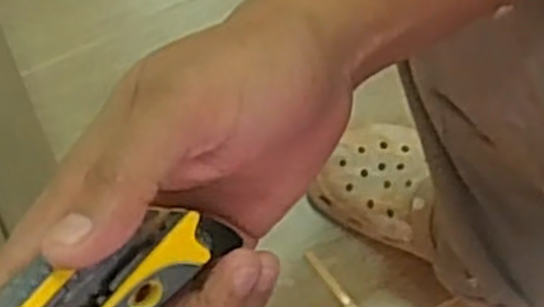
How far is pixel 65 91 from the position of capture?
0.911 m

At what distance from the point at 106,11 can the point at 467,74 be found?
0.556 metres

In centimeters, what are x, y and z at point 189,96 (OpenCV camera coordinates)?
(-2.6, -1.8, 26.8)

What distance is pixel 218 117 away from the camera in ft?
0.891

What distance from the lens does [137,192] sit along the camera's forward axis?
26.1 centimetres

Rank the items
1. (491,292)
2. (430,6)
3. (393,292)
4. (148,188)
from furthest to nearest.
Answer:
(393,292), (491,292), (430,6), (148,188)

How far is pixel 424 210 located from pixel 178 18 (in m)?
0.348

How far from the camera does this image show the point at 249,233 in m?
0.332

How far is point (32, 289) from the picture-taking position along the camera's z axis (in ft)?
0.859

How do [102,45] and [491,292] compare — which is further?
[102,45]

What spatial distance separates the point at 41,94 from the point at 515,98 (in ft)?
1.942

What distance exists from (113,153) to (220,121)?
3.5 centimetres

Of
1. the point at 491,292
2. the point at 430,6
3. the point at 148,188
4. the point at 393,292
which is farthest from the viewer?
the point at 393,292

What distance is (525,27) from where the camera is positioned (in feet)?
1.408

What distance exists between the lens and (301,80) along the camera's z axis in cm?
28.3

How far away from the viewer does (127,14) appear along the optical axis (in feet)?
3.017

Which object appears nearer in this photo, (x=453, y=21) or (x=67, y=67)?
(x=453, y=21)

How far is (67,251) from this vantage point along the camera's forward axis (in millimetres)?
253

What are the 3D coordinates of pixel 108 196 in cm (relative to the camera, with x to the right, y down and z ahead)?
(-4.9, 1.3, 25.8)

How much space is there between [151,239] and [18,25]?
699mm

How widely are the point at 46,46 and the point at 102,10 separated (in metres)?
0.071

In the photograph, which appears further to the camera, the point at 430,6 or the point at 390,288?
the point at 390,288

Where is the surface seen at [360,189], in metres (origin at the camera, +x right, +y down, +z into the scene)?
(0.083, 0.034, 0.812)
